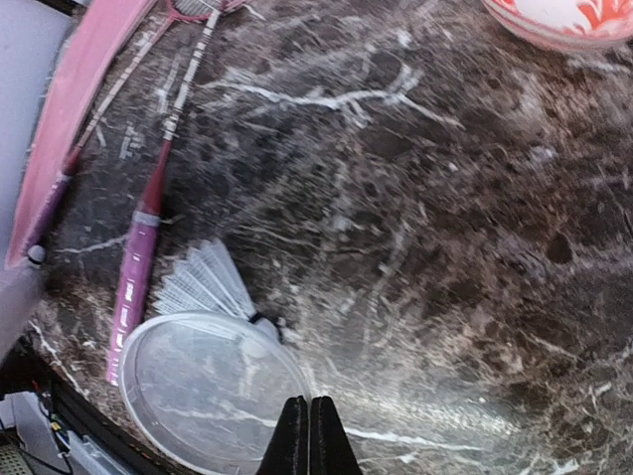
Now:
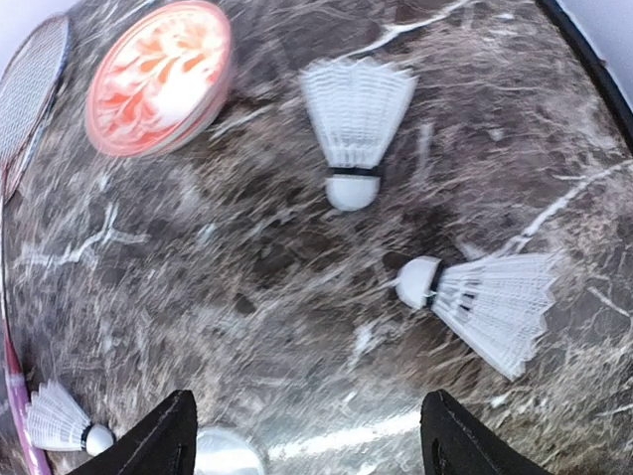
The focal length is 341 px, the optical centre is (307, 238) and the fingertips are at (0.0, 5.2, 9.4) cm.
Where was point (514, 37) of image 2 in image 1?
out of view
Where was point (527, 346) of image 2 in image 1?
out of view
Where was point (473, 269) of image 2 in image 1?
out of view
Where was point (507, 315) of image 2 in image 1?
out of view
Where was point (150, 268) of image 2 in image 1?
[456, 158]
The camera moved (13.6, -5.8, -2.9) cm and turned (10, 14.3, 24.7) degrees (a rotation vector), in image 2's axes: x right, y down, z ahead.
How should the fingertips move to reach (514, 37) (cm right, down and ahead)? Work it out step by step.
Match in image 1: out of view, so can't triangulate
Depth by eye ≈ 18.6 cm
Right of the camera ≈ 15.0 cm
Down from the camera ≈ -14.6 cm
Offset = (right, down, depth) - fingertips = (15.0, -14.6, 18.6) - (0.0, 5.2, 9.4) = (15.0, -19.8, 9.2) cm
Would the fingertips close on that exact spot? no
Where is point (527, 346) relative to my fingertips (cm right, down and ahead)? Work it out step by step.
Match in image 1: out of view, so can't triangulate
Depth by eye ≈ 14.2 cm
Right of the camera ≈ 11.1 cm
Down from the camera ≈ 5.5 cm
Offset = (right, down, depth) - fingertips = (11.1, 5.5, 14.2) - (0.0, 5.2, 9.4) = (11.1, 0.3, 4.8) cm
Would the fingertips close on that exact spot? no
